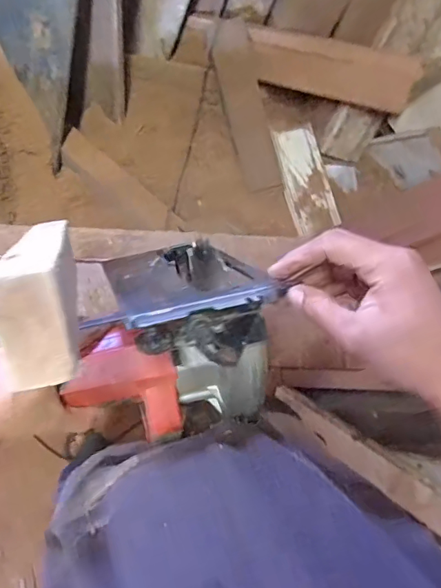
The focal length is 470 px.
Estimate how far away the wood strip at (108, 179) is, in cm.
126.9
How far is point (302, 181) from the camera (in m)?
1.340
